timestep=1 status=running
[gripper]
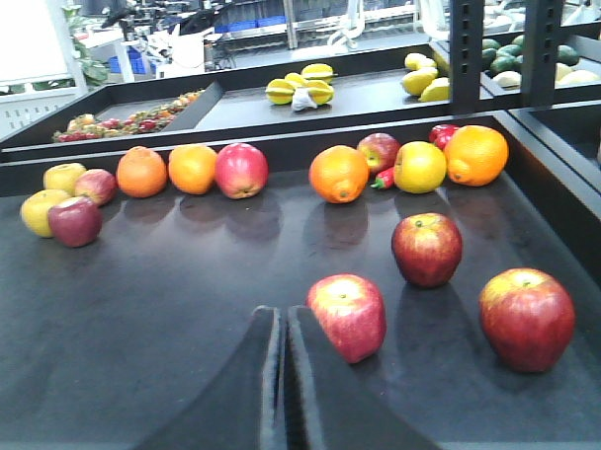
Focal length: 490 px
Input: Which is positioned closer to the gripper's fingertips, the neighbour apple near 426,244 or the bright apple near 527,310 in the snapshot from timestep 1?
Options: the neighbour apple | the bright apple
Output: the bright apple
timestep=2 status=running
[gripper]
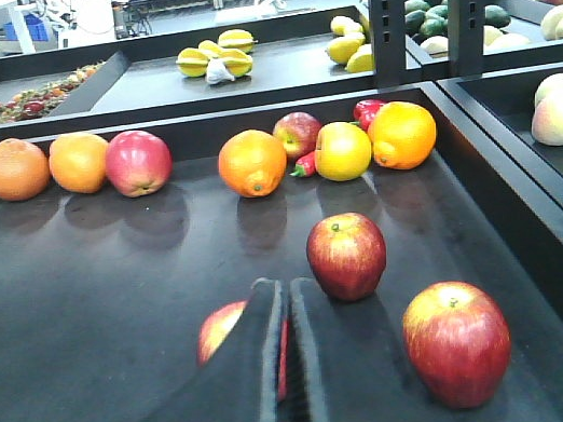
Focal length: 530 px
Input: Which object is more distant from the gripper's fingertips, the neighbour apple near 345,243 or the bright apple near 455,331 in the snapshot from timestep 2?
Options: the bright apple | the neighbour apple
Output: the neighbour apple
